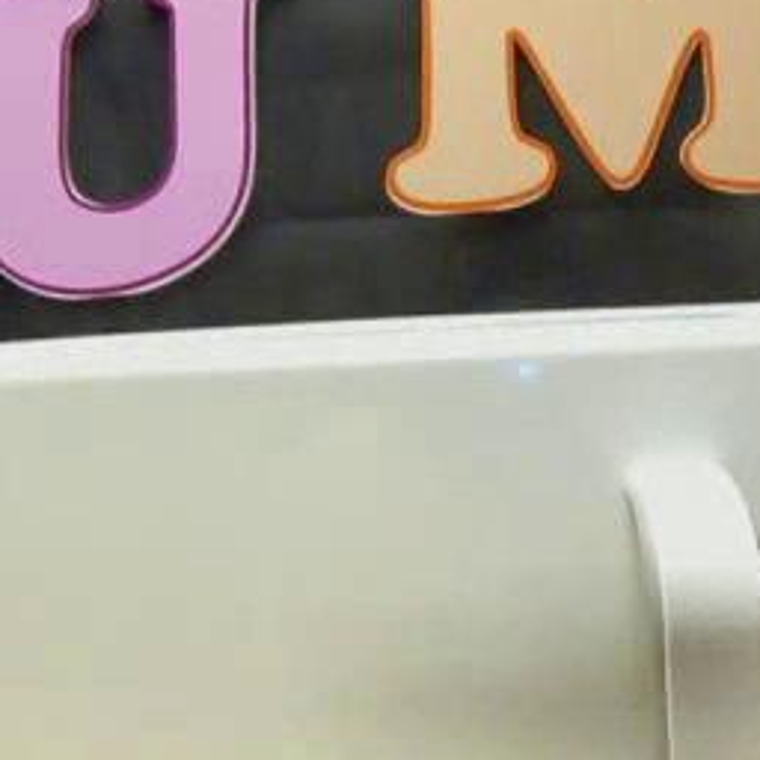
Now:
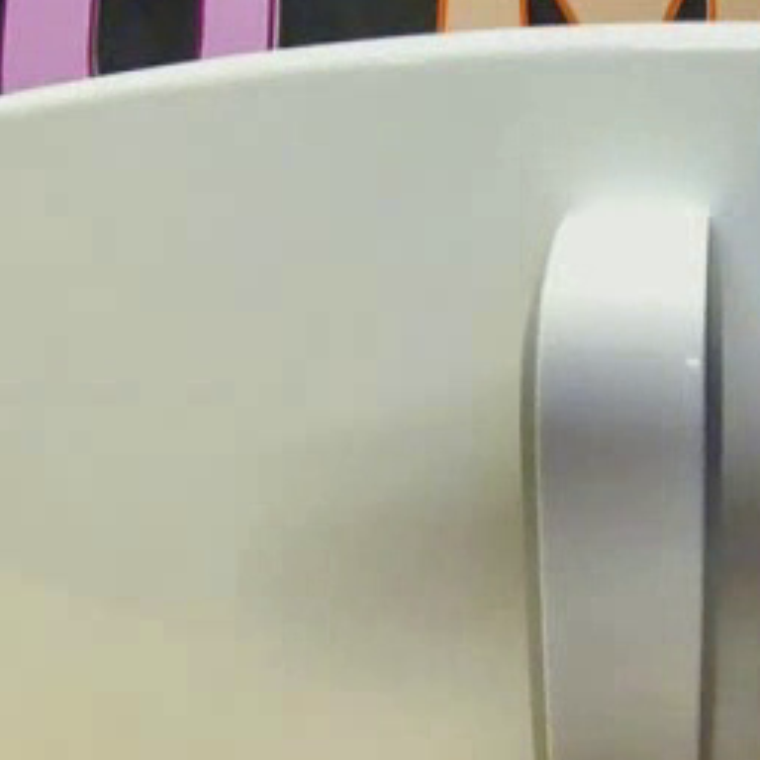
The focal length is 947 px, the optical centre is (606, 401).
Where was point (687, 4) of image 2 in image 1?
[685, 94]
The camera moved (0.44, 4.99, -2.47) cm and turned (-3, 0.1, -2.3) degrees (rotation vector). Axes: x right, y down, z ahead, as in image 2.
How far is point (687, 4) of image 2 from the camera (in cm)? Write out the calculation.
In image 1: (685, 94)
Lens distortion: too large to triangulate
Estimated depth ≈ 63.4 cm
